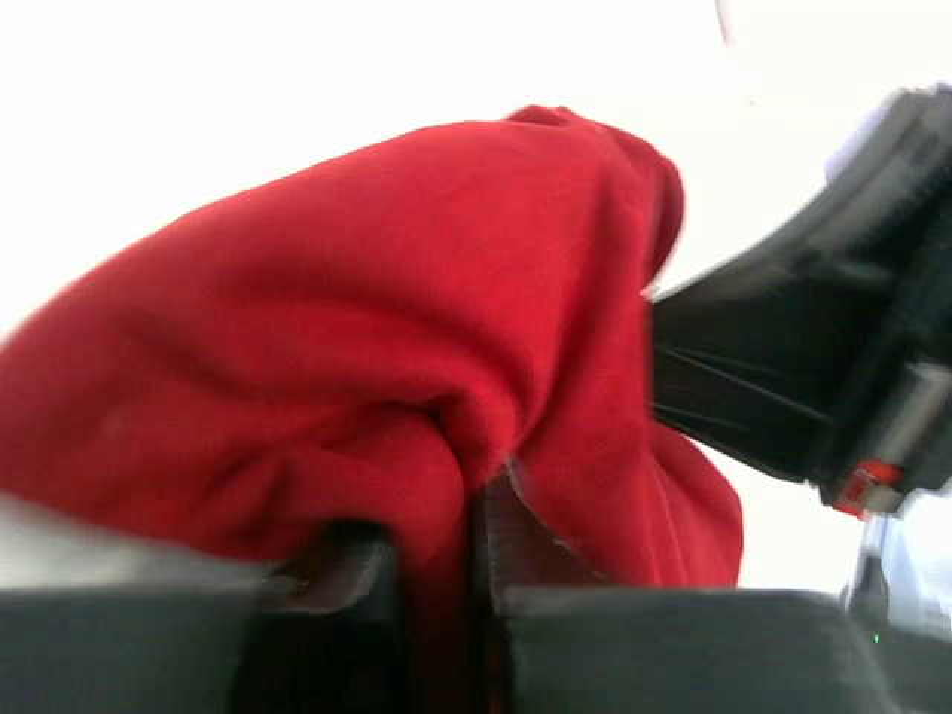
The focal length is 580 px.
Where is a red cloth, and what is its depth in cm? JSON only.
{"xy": [402, 316], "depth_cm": 10.1}
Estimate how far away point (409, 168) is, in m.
0.10
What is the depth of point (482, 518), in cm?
9.9
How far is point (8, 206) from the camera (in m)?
0.09
